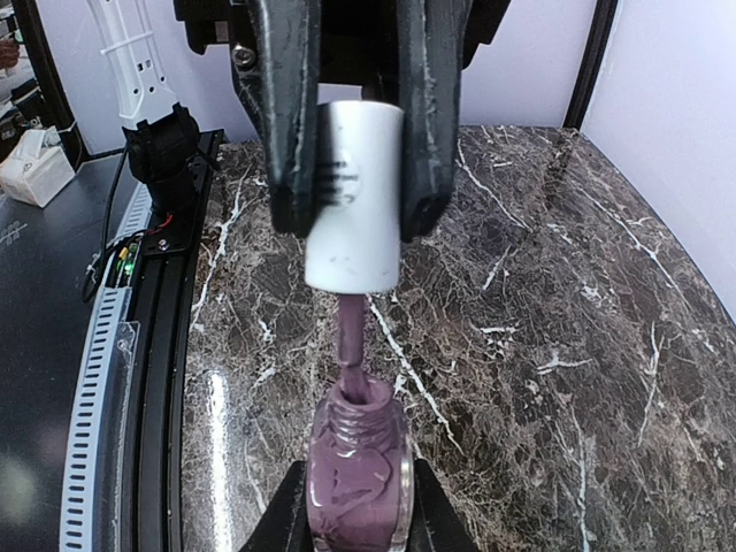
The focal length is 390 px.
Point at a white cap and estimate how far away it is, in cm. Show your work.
Location: (353, 242)
Opposite edges: (351, 294), (356, 102)
Size in the image = √((356 − 351)² + (294 − 102)²) = 192 px
True size ≈ 3.0 cm
Depth = focal length × true size ÷ size in the image = 390 × 3.0 ÷ 192 = 6.1 cm
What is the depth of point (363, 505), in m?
0.065
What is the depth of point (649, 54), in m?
0.485
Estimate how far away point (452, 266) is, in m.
0.444
